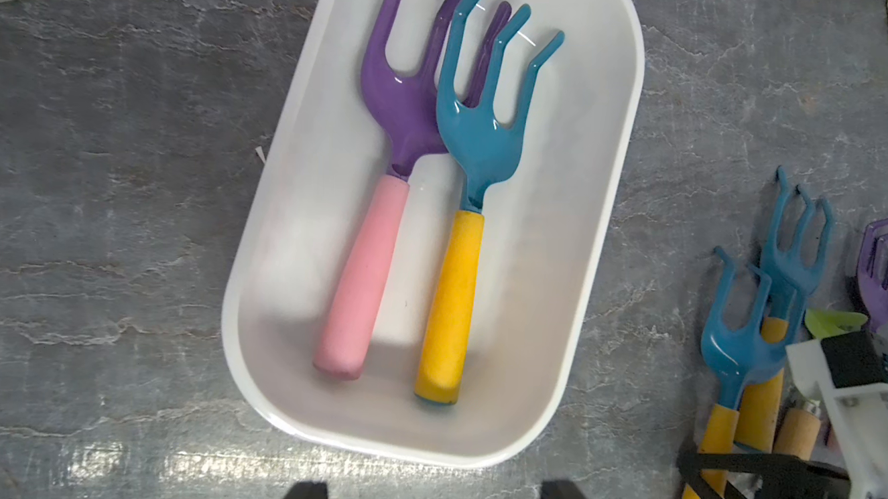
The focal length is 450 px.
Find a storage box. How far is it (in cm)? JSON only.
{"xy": [543, 242], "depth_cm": 26.2}
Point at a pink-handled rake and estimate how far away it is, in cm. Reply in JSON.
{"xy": [368, 270], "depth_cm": 23.5}
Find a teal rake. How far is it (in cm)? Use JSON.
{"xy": [472, 132], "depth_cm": 25.3}
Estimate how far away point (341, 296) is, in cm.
23.3
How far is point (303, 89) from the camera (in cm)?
17.8
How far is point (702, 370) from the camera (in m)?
0.35
